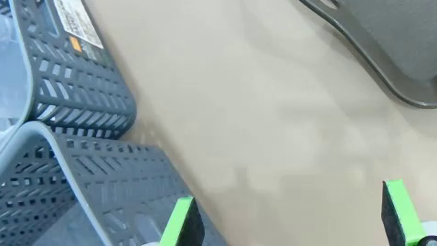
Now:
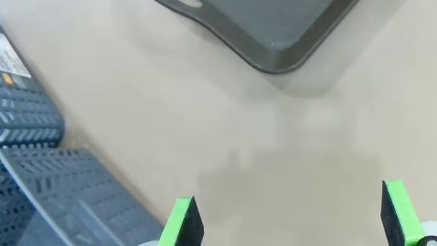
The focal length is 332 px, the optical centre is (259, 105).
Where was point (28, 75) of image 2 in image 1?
[101, 46]
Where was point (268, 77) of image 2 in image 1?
[402, 108]
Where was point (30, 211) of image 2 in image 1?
[70, 203]
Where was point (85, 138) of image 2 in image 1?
[158, 135]
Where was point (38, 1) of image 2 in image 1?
out of view
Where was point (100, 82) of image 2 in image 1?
[191, 73]
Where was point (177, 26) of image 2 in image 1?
[301, 26]
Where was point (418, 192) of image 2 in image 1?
out of view
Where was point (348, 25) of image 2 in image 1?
out of view
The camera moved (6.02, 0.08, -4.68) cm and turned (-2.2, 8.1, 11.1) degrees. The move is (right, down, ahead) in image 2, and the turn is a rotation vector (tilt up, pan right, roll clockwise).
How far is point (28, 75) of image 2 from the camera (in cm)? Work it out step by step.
Match in image 1: (101, 46)
Lens distortion: too large to triangulate
Depth ~ 30.1 cm
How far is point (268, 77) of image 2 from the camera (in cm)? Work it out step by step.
Match in image 1: (402, 108)
Lens distortion: too large to triangulate
Depth ~ 28.8 cm
